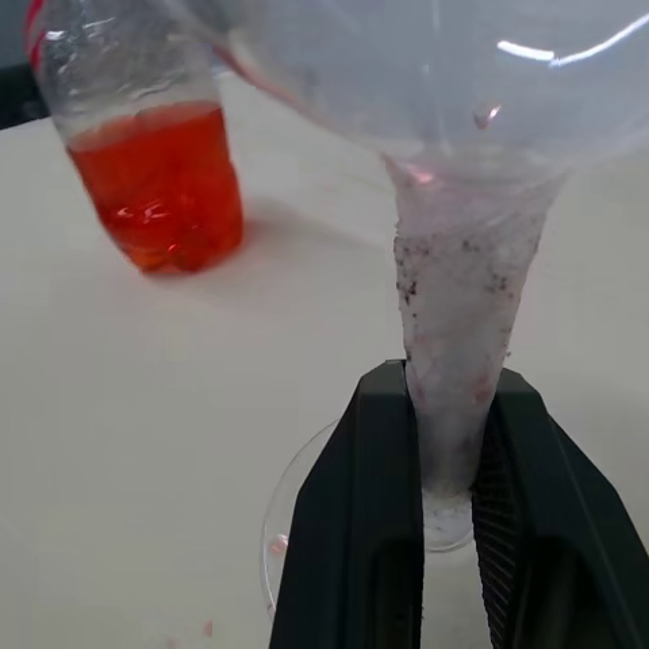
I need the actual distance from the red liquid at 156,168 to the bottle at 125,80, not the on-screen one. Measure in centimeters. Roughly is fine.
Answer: 4
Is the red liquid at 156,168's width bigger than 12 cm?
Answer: No
